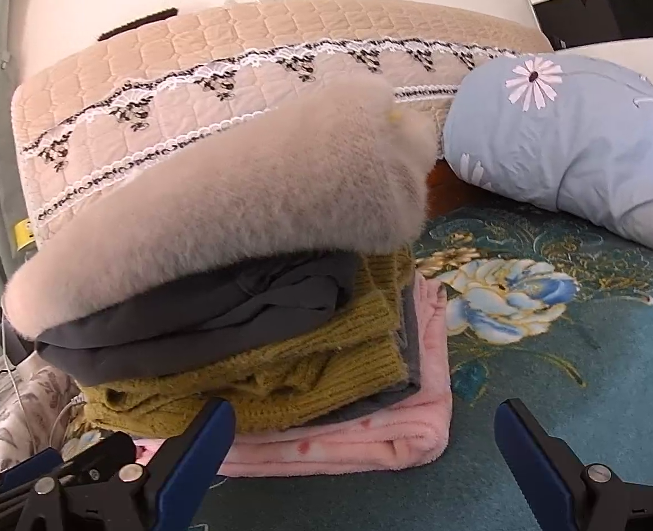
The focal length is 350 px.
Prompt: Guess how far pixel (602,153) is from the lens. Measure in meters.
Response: Approximately 0.395 meters.

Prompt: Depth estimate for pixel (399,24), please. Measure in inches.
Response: The camera is 28.1 inches from pixel (399,24).

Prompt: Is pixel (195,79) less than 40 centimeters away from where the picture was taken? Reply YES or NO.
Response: NO

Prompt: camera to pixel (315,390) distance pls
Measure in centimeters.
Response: 18.4 centimeters.

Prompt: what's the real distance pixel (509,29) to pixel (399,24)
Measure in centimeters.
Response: roughly 55.2 centimeters

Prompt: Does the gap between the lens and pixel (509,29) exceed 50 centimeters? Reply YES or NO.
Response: YES

